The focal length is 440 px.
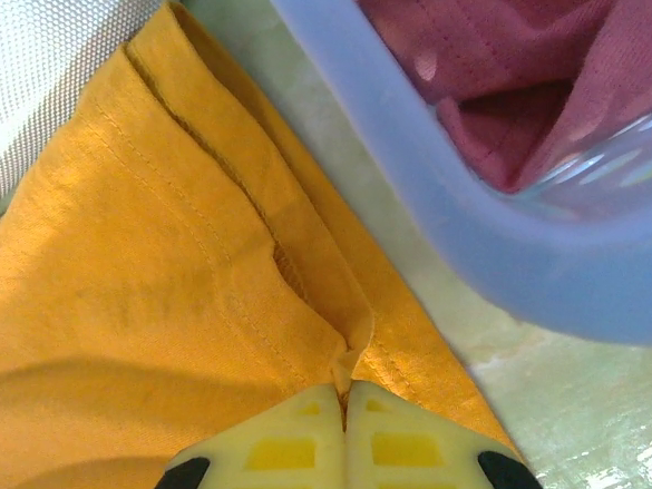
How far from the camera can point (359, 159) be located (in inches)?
4.87

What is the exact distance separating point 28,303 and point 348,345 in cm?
11.3

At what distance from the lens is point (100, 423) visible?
153 millimetres

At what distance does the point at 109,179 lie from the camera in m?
0.125

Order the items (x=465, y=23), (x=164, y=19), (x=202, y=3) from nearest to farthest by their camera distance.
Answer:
(x=465, y=23)
(x=164, y=19)
(x=202, y=3)

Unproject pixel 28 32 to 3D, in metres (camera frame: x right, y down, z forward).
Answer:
(-0.074, -0.053, 0.108)

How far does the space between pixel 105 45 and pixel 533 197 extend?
125 millimetres

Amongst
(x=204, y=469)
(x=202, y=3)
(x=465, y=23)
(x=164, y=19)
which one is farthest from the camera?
(x=202, y=3)

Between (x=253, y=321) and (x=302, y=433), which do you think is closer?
(x=302, y=433)

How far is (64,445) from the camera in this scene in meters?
0.163

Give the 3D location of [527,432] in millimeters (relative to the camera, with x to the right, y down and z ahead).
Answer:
(55, 51, 117)

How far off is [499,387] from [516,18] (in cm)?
9.1

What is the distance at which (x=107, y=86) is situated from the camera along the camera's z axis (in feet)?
0.380

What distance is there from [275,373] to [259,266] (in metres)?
0.032

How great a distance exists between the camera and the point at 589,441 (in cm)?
11.2

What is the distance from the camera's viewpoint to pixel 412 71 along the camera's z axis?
3.82 inches

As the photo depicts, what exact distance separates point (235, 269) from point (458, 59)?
3.16 inches

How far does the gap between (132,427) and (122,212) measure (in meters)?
0.074

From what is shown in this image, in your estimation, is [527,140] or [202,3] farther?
[202,3]

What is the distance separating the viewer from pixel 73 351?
155mm

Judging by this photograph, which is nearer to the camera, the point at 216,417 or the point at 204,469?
the point at 204,469

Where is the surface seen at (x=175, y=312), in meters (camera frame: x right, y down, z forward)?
(-0.047, 0.021, 0.137)

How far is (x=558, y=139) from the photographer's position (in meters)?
0.082
